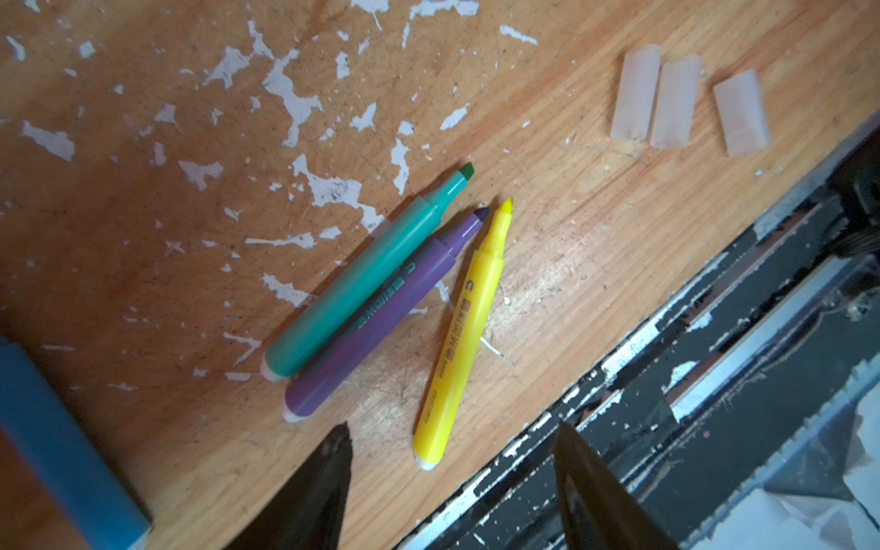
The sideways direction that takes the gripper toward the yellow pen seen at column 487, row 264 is right.
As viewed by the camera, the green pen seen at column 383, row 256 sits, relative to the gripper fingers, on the left.
